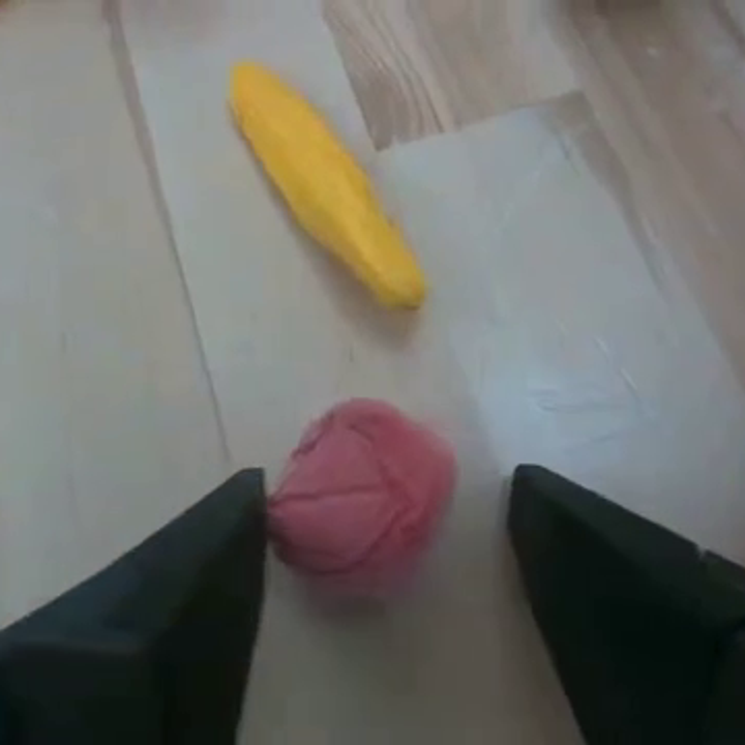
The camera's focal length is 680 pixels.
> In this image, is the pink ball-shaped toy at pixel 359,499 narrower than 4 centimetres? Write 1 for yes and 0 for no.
1
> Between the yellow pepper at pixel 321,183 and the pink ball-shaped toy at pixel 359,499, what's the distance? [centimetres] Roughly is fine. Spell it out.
six centimetres
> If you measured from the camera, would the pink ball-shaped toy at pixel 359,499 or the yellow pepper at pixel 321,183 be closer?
the pink ball-shaped toy
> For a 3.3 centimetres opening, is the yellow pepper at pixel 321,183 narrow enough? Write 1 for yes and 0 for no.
1
